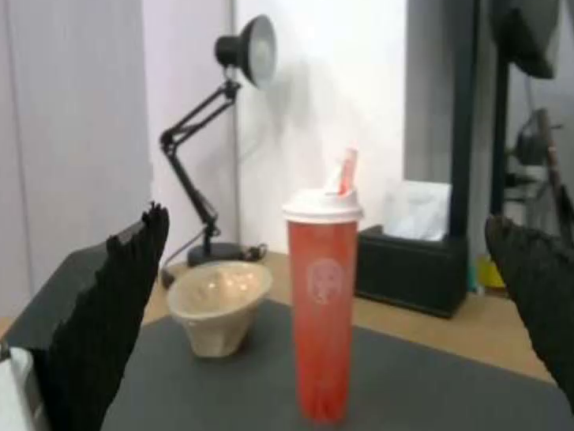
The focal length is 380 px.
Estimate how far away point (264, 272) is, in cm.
63.8
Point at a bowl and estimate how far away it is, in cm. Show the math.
Pixel: (215, 298)
Edges: (174, 282), (252, 322)
Size in pixels = √((252 - 174)² + (322 - 282)²) = 88 px
True size ≈ 13.5 cm
Depth = focal length · true size / size in pixels = 380 · 13.5 / 88 = 58.3 cm
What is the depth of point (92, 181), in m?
1.216
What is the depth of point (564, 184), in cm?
249.8
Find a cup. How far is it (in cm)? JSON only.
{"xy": [323, 219], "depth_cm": 38.2}
